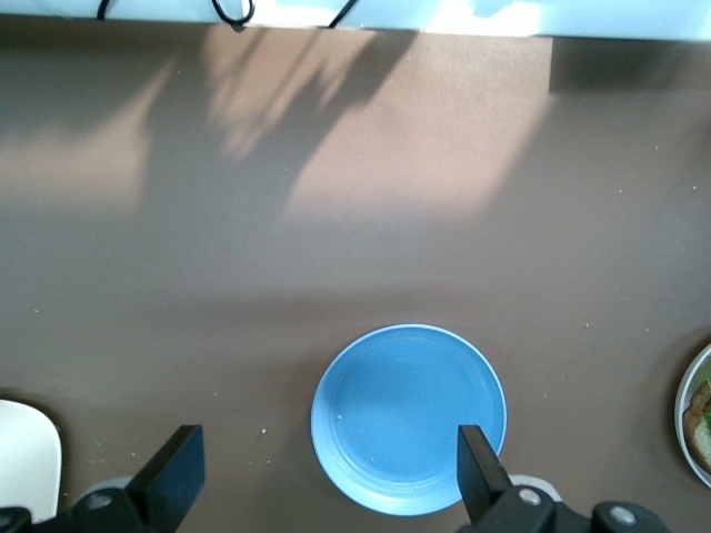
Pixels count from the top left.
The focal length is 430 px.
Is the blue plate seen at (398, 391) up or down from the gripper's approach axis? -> down
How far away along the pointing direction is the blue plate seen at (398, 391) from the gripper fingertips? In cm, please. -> about 27.9 centimetres
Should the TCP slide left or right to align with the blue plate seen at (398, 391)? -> right
